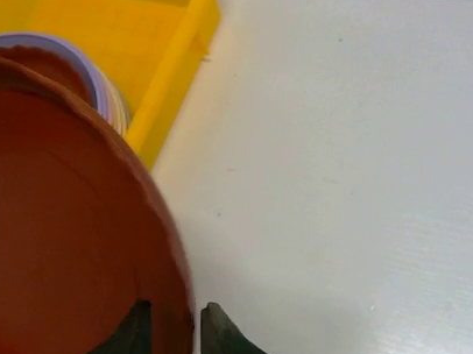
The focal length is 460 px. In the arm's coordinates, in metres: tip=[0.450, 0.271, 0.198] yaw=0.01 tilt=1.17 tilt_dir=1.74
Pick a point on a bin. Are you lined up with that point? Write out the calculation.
Bin: at (118, 7)
Spot straight below the gripper: (181, 314)
Error right in the image ≈ -0.133 m
Error up in the image ≈ 0.339 m
Image right, in the arm's axes = (cos(yaw), sin(yaw)) = (cos(0.01), sin(0.01)) = (1.000, 0.010)
Image up, in the arm's axes = (-sin(yaw), cos(yaw)) = (-0.010, 1.000)
Move = error right * image right + error up * image up = -0.133 * (1.000, 0.010) + 0.339 * (-0.010, 1.000) = (-0.136, 0.338) m
New position = tip + move = (0.450, 0.271) + (-0.136, 0.338) = (0.314, 0.609) m
Distance to move = sqrt((-0.136)^2 + 0.338^2) = 0.364 m
Lined up (within 0.02 m)? 0.364 >= 0.02, so no
